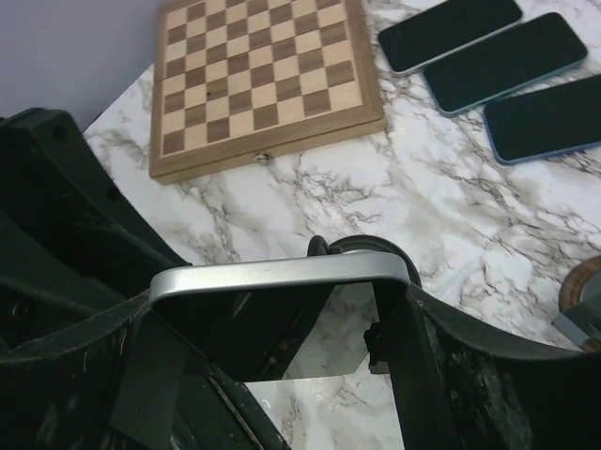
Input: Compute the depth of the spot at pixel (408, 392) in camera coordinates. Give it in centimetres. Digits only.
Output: 10.7
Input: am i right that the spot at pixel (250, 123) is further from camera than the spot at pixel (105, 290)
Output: Yes.
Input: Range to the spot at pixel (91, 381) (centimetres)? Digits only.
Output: 7.3
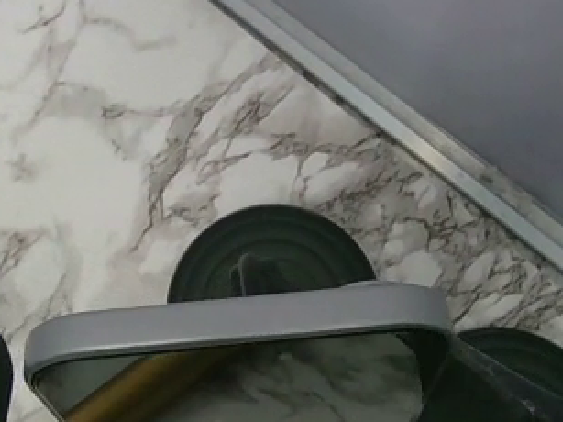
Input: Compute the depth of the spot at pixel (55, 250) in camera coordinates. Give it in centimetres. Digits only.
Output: 39.5
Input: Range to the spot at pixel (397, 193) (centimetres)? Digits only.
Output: 39.7
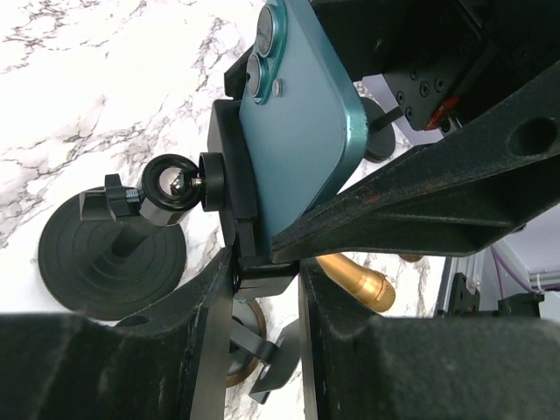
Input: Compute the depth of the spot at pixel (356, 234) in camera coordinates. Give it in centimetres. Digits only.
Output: 11.9
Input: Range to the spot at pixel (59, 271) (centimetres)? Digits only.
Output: 25.9
